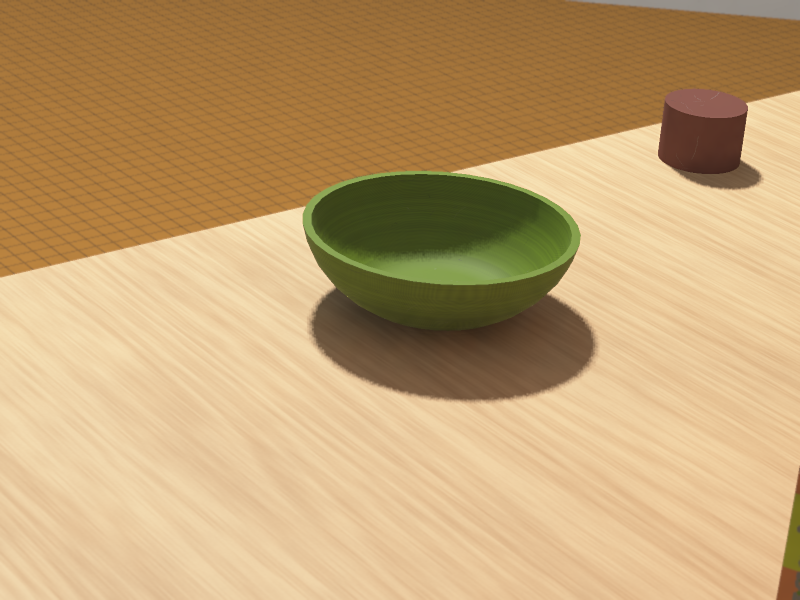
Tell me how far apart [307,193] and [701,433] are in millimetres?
2142

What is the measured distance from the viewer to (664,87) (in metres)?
3.23

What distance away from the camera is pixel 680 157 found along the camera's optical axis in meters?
0.82

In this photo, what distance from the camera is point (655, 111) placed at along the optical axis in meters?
3.13

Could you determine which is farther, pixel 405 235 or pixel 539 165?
pixel 539 165

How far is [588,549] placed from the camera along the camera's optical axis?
1.840ft

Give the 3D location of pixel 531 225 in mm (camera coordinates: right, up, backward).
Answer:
(46, 26, -710)

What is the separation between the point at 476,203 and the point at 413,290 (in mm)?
88

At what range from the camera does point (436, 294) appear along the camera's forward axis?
64.3 centimetres

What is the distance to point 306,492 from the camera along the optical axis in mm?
578

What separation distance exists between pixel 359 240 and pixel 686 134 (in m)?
0.17

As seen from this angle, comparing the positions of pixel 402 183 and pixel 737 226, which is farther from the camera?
pixel 737 226

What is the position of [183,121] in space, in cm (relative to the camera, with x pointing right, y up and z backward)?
(-31.9, 26.3, -296.0)

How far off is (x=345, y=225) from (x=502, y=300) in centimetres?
8.2

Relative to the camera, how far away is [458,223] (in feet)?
2.37

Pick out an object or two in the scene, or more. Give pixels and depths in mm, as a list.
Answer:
- bowl [439,246]: 720 mm

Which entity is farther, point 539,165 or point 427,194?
point 539,165

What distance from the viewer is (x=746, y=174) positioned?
0.82 m
